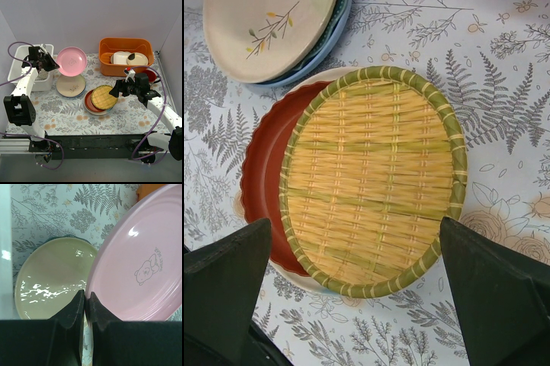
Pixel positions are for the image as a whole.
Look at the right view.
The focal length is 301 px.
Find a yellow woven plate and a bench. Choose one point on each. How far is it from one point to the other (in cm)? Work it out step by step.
Yellow woven plate: at (369, 179), depth ≈ 23.6 cm
Bench: at (526, 114), depth ≈ 24.8 cm
Difference across the image ≈ 14.2 cm
Depth difference = 24.8 − 23.6 = 1.2 cm
Distance = √(difference across the image² + depth difference²) = √(14.2² + 1.2²) = 14.3 cm
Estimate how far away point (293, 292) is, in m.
0.344
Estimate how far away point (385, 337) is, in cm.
28.9
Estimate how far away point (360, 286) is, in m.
0.217
